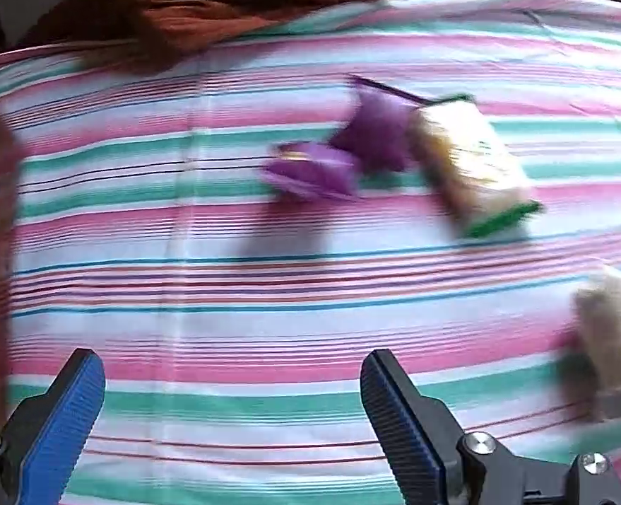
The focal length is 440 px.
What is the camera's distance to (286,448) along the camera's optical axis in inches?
7.27

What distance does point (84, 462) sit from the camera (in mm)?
175

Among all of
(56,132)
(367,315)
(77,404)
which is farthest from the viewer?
(56,132)

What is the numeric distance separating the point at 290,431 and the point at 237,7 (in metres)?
0.35

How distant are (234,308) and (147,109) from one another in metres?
0.19

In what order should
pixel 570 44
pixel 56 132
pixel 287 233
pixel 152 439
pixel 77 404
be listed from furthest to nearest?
pixel 570 44 → pixel 56 132 → pixel 287 233 → pixel 152 439 → pixel 77 404

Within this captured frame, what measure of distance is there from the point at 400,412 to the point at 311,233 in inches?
6.50

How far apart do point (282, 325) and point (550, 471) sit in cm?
16.0

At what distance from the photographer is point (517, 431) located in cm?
18.5

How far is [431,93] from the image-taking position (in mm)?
314

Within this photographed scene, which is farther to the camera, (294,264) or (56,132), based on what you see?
(56,132)

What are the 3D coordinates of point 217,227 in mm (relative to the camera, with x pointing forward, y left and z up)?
(250, 54, 15)

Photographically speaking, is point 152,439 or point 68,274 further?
point 68,274

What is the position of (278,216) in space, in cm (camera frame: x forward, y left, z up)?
(25.4, 1.9, 2.1)

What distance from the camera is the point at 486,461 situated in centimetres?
7.2

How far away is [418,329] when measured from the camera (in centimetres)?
21.7

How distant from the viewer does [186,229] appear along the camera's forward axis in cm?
25.0

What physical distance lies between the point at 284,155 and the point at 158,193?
0.296 feet

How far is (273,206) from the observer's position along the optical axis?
0.26m

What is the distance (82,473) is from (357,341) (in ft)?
0.50

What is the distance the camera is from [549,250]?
9.44 inches

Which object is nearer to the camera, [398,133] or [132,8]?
[398,133]

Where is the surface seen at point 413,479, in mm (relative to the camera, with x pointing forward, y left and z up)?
(79, -23, -46)
